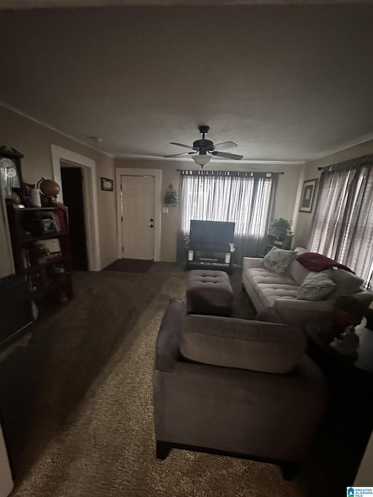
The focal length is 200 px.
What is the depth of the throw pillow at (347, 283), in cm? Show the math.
Opposite edges: (333, 280), (363, 280)
Physical span ≈ 30.7 cm
Span in the image = 363 − 333 = 30 px
Distance = focal length × physical span ÷ span in the image = 200 × 30.7 ÷ 30 = 204.7 cm
